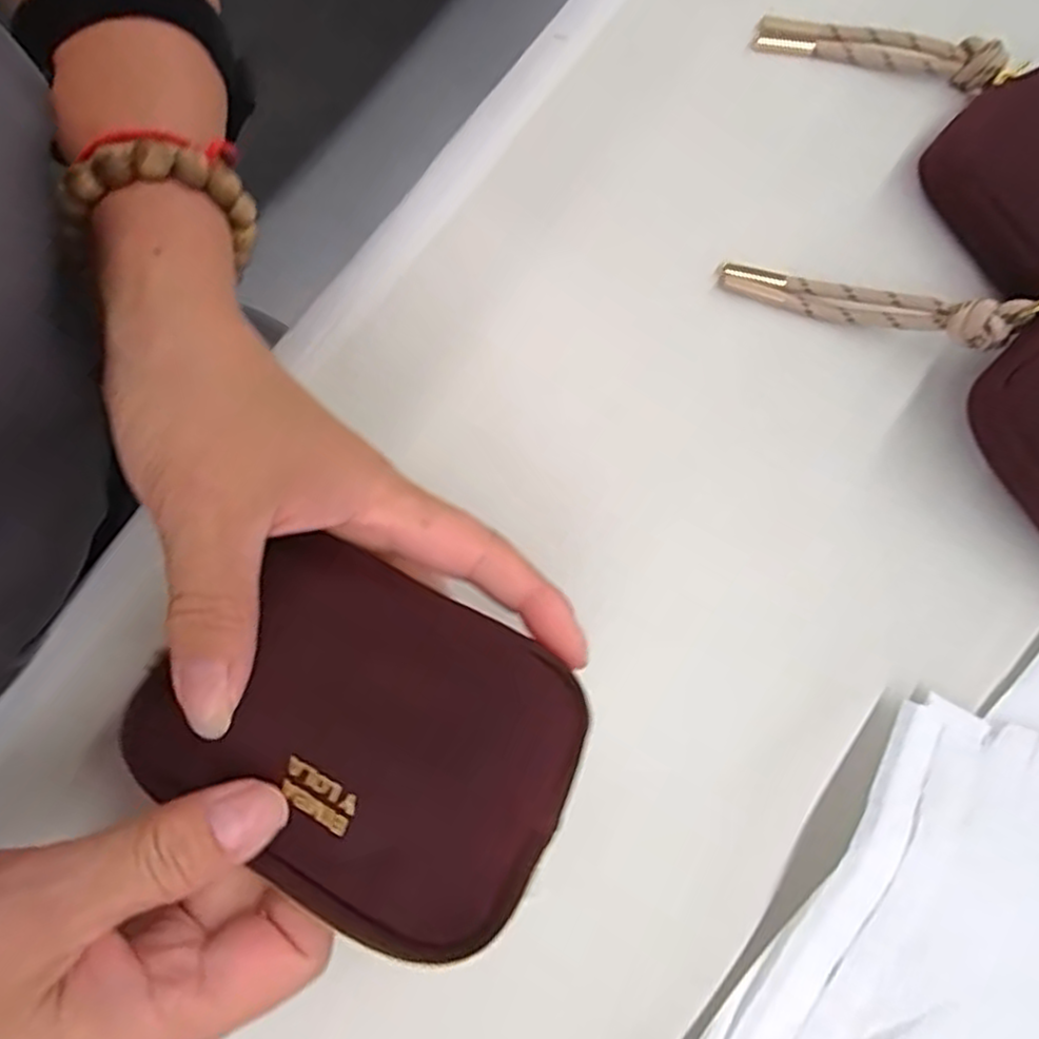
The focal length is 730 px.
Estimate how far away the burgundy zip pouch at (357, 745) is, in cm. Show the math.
Edge pixels: (158, 657), (526, 890)
Real size ~ 11.5 cm
Apparent size = sqrt((526 - 158)**2 + (890 - 657)**2) = 436 px
Distance = focal length * real size / apparent size = 730 * 11.5 / 436 = 19.3 cm
